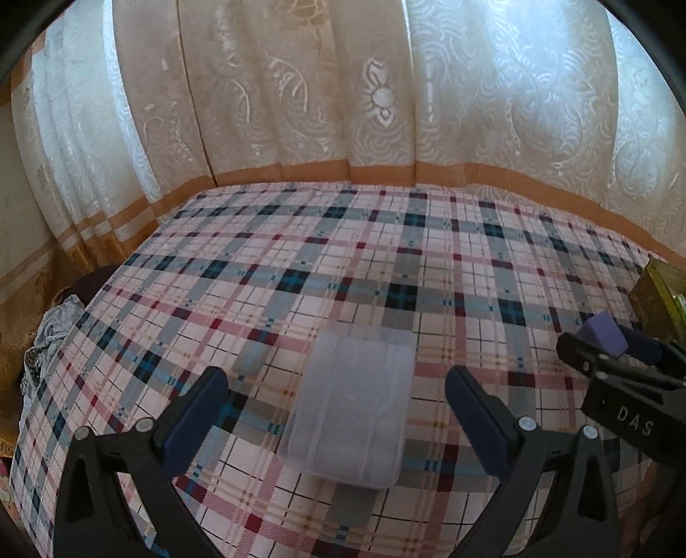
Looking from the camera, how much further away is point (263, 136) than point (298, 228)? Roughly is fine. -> Around 5 centimetres deeper.
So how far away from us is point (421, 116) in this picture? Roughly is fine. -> Its depth is about 23 centimetres.
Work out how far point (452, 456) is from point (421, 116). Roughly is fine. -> Somewhere around 30 centimetres.
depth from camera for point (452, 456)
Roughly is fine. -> About 10 centimetres from the camera.
